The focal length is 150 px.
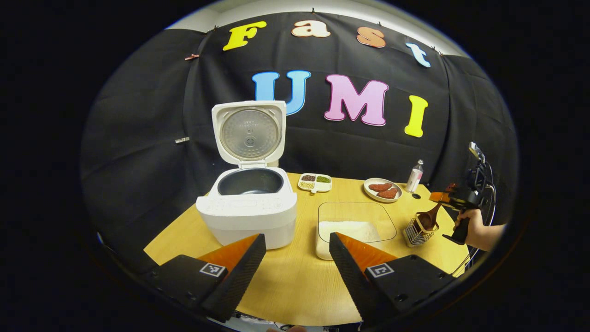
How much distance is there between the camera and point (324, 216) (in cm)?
47.1

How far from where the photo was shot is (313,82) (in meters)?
0.65

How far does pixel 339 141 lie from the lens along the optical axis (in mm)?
764

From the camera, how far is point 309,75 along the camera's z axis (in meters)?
0.64

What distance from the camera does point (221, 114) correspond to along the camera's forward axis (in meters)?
0.39

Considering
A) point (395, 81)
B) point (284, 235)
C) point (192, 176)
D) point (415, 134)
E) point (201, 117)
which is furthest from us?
point (192, 176)

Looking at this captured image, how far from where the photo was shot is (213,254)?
0.09 metres

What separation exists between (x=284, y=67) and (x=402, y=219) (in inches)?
39.27

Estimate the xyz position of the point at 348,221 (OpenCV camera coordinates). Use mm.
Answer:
(165, 194, 430)

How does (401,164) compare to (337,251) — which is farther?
(401,164)

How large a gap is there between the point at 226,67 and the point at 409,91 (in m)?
1.11

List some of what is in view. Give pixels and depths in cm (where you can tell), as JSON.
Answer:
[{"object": "wire chopstick holder", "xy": [418, 232]}, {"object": "bench", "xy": [295, 290]}, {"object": "small bottle", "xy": [415, 175], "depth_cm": 55.4}]

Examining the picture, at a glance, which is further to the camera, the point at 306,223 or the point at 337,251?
the point at 306,223

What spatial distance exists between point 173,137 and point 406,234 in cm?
125.2

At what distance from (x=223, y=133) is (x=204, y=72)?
69.1 cm

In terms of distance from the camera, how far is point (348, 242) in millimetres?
118

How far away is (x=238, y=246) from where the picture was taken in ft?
0.36

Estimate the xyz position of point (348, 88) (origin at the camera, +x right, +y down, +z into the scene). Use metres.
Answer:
(0.267, -0.477, 0.634)
